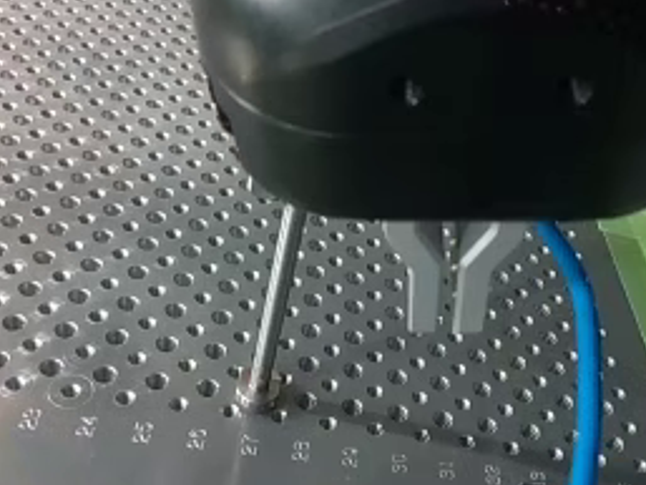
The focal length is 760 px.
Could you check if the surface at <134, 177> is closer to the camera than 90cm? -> yep
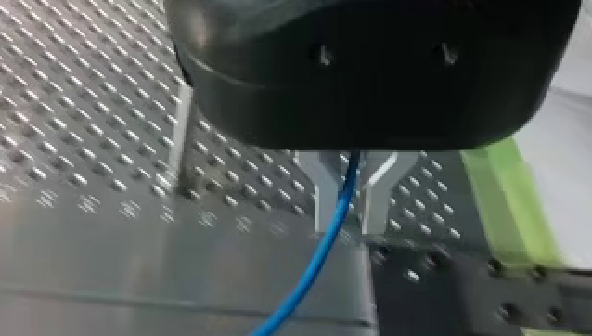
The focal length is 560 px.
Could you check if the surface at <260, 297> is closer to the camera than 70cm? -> yep
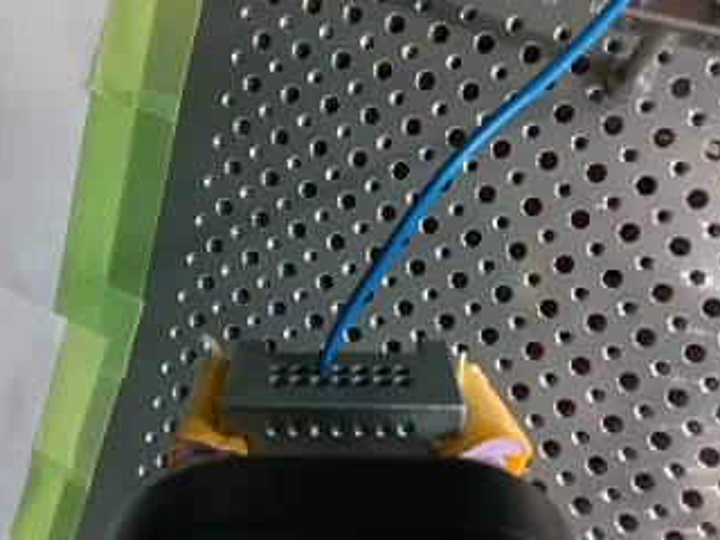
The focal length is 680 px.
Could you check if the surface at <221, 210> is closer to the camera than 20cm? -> nope
